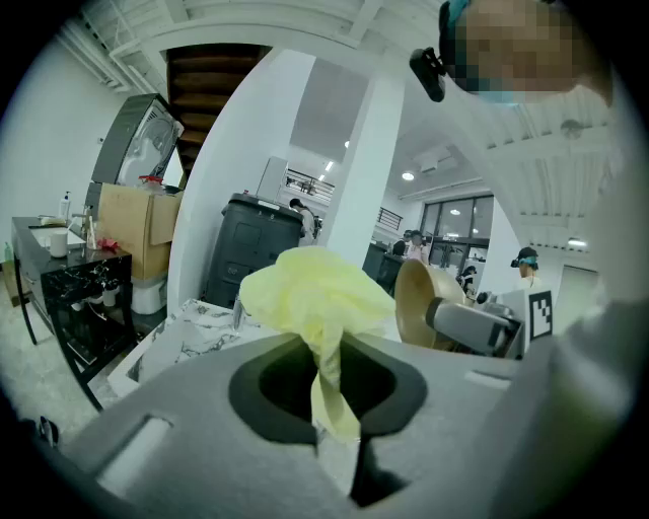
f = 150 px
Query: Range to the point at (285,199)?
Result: 201.4 inches.
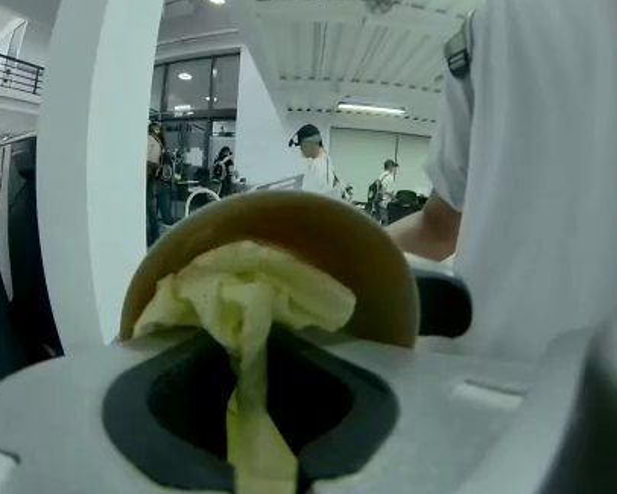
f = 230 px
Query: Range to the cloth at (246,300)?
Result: 3.2 inches.
